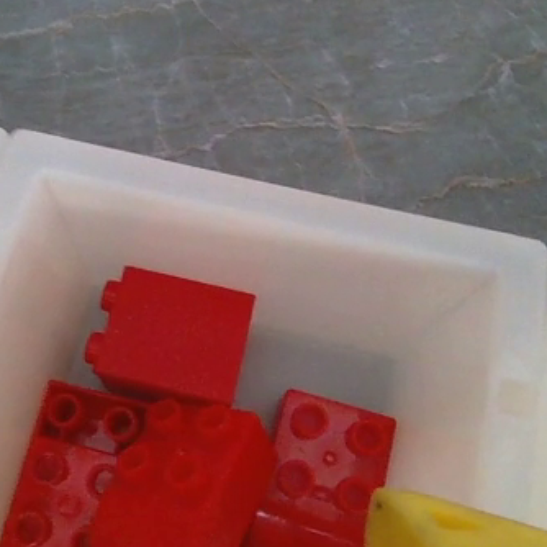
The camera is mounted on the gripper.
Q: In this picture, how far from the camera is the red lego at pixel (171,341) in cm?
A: 17.4
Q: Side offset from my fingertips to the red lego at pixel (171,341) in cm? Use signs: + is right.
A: -0.3
